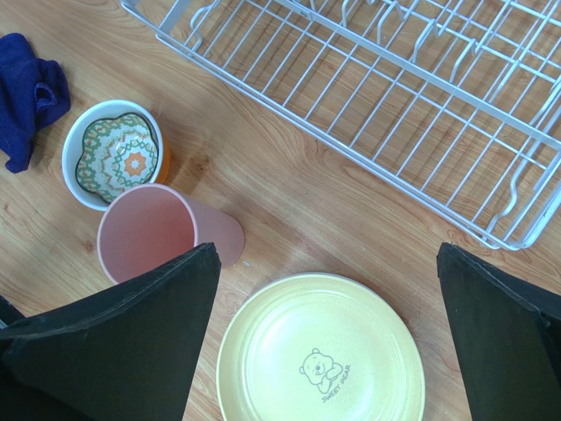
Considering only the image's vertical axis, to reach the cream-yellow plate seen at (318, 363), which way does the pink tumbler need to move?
down
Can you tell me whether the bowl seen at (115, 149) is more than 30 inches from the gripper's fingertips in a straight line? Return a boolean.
False
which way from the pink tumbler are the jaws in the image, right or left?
right
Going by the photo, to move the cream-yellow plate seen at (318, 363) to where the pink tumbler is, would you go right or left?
left
